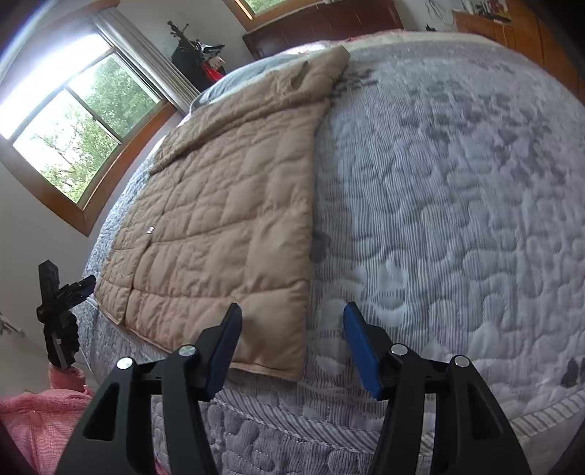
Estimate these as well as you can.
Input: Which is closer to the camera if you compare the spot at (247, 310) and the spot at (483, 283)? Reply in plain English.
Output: the spot at (483, 283)
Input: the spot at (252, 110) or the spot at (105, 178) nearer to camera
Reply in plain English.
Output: the spot at (252, 110)
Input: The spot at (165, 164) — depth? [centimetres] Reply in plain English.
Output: That's 41.3 cm.
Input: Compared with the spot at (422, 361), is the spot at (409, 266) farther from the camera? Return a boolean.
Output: true
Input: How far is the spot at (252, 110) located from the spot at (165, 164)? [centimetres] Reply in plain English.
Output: 24.6 cm
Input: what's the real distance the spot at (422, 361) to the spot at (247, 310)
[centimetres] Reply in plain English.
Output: Best guess: 10.5 cm.
